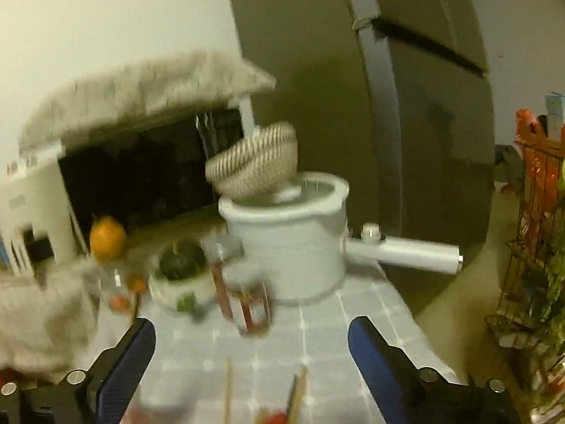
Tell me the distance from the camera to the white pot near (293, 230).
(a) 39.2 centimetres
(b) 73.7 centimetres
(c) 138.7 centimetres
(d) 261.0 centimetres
a
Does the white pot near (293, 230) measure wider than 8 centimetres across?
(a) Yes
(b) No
a
